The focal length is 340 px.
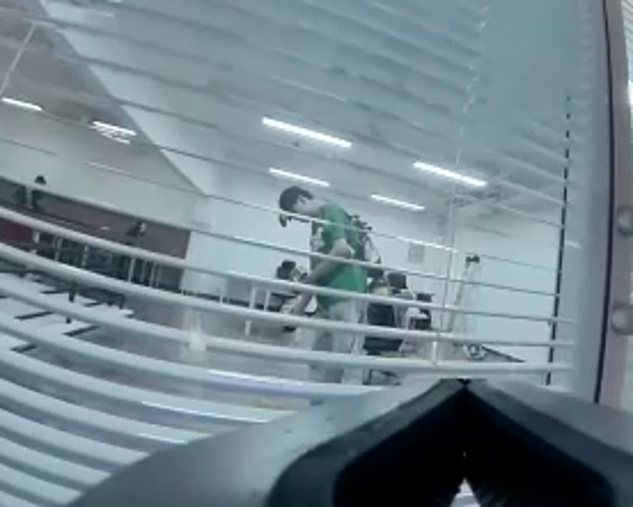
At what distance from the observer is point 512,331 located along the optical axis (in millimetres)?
251

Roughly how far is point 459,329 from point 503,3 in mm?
324

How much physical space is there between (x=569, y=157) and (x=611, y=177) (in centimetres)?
5.0

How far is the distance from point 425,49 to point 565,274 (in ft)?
0.79

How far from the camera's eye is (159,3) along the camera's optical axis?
0.24 metres

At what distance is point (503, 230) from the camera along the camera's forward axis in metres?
0.26

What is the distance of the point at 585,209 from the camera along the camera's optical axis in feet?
0.84

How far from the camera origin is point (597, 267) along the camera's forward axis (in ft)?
0.81

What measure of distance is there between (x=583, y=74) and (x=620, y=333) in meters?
0.28

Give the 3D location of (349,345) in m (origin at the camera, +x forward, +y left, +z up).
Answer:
(0.250, -0.021, -0.065)

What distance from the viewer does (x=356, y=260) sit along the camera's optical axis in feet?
0.80

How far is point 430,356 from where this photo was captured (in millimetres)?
249

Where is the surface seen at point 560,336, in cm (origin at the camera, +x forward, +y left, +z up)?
(25.2, -20.7, -8.2)

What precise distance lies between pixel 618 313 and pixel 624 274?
0.04m

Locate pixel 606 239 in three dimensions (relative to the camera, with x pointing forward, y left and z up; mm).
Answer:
(245, -264, 6)

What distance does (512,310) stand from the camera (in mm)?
251

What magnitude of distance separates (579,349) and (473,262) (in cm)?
13.7

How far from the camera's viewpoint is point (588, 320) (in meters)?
0.25
